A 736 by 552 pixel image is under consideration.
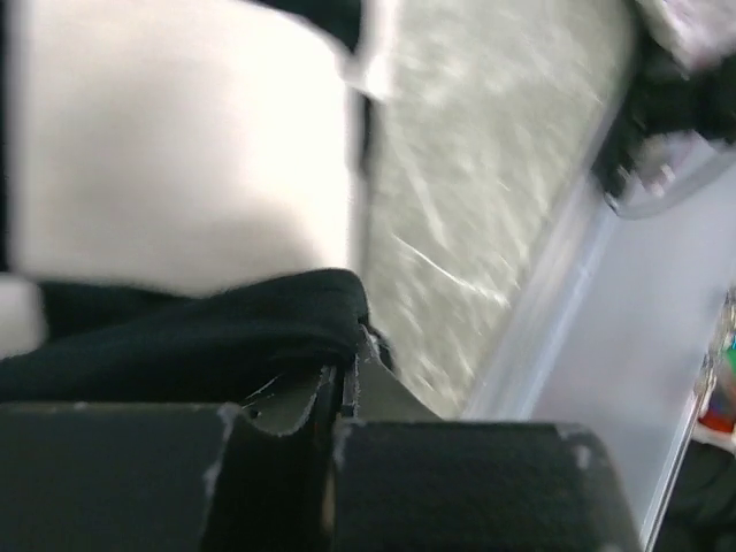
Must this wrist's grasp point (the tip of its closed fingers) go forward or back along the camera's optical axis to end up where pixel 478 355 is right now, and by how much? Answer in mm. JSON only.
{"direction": "forward", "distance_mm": 239}

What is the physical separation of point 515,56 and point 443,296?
0.675ft

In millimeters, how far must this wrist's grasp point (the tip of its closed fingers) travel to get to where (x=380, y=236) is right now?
166

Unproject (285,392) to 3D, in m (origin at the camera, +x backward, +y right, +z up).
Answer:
(-0.086, -0.015, -0.022)

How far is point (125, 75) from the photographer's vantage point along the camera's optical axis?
162 millimetres

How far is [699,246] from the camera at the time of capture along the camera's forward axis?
0.659 meters

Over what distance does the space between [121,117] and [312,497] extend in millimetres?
158

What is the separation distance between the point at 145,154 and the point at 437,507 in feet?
0.563

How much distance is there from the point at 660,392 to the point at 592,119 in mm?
432

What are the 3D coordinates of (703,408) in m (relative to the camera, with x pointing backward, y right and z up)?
(-0.764, 0.578, -0.223)

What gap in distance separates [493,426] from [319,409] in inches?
1.96

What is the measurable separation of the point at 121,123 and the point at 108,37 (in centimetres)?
3.1

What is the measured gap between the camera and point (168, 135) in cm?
16.6

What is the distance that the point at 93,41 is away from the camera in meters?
0.160

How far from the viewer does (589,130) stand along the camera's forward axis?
444mm

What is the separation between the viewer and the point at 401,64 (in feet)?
0.983

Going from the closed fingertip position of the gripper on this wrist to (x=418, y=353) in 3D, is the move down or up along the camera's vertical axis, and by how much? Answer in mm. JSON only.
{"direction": "down", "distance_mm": 39}

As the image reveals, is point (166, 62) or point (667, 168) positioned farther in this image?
point (667, 168)

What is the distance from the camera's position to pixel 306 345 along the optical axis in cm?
11.9

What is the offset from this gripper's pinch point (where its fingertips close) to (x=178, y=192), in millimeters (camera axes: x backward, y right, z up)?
(-19, -65, 50)

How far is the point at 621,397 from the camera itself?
1.868 feet

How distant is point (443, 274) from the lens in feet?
1.145

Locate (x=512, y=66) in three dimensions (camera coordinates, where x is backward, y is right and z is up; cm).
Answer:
(-36.5, 11.9, 17.4)

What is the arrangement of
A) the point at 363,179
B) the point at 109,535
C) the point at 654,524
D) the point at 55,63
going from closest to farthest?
the point at 109,535 → the point at 55,63 → the point at 363,179 → the point at 654,524

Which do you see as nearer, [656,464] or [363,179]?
[363,179]

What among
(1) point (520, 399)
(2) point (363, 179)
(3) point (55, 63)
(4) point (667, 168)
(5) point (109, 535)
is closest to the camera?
(5) point (109, 535)

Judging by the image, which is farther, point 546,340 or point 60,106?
point 546,340
